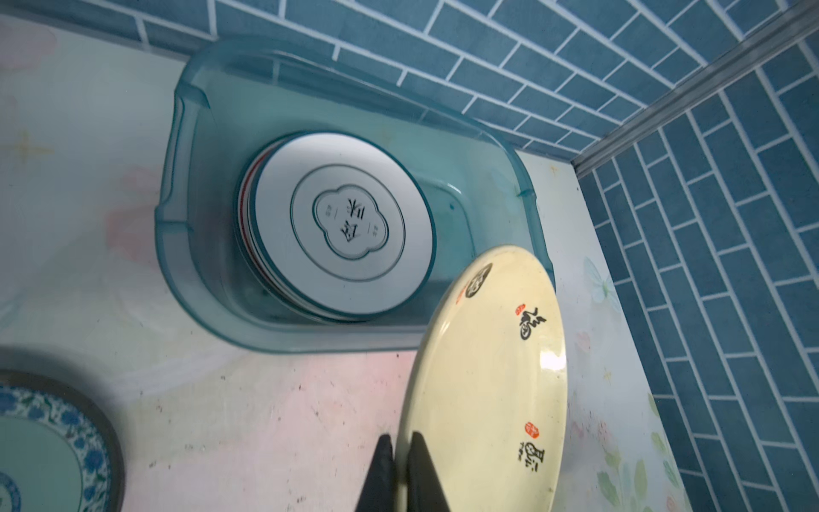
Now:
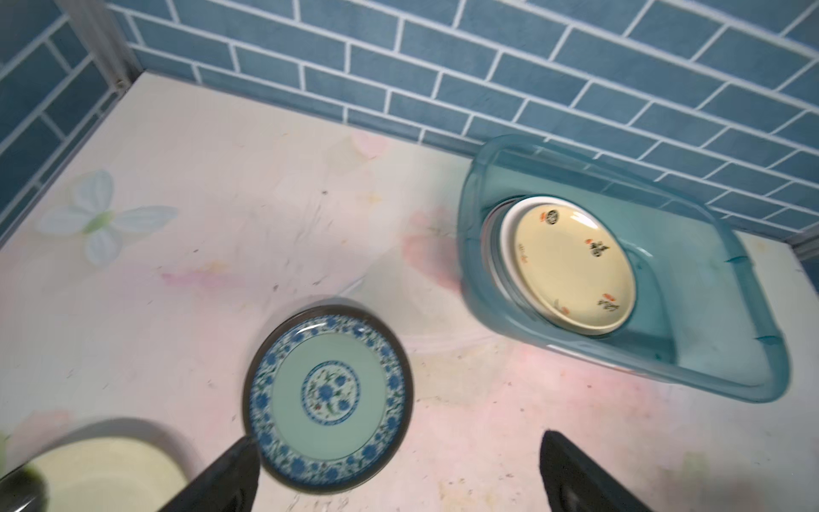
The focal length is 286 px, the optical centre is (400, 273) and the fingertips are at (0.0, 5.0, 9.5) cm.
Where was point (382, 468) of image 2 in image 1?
out of view
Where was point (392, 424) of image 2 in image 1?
out of view
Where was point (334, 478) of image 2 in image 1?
out of view
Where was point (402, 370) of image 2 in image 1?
[104, 441]
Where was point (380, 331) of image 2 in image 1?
[49, 392]
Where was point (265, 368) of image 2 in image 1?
out of view
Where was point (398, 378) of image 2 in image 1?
[100, 452]
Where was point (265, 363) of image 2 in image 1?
out of view
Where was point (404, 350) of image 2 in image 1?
[108, 405]
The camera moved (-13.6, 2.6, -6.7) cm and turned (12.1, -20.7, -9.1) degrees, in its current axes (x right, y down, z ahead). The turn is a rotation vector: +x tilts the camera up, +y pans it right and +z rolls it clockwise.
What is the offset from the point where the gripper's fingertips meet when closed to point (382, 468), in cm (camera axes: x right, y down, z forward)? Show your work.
In image 1: out of view, so can't triangulate
Depth ≈ 24.6 cm
Right of the camera ≈ -1.5 cm
Down from the camera ≈ 15.6 cm
From the fingertips = (right, down, depth) − fingertips = (-1.5, 15.6, 24.6) − (0.0, 5.0, 9.5) = (-1.5, 10.6, 15.1) cm
If I closed now, would that point be between the fingertips? no
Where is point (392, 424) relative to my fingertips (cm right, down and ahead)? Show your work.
In image 1: out of view, so can't triangulate
Depth ≈ 26.9 cm
Right of the camera ≈ -0.7 cm
Down from the camera ≈ 13.2 cm
From the fingertips = (right, down, depth) − fingertips = (-0.7, 13.2, 26.9) − (0.0, 5.0, 9.5) = (-0.7, 8.2, 17.4) cm
If I closed now, would that point be between the fingertips? no
